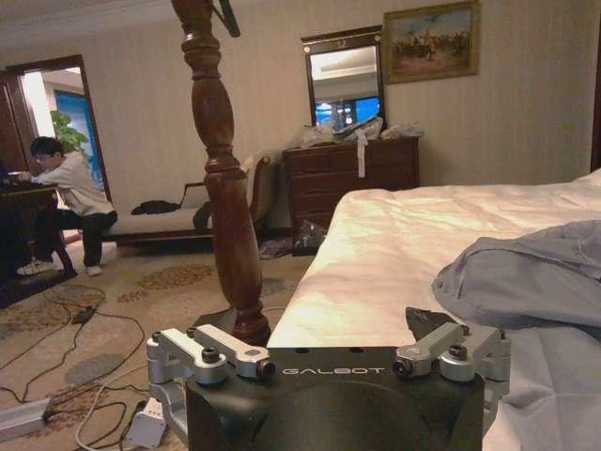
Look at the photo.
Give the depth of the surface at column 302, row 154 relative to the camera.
3.30 metres

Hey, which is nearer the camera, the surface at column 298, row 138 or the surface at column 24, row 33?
the surface at column 298, row 138

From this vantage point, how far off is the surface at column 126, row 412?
1.35 metres

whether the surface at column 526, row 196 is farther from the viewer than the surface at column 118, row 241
no

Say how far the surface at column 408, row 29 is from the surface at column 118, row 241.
3.34 metres

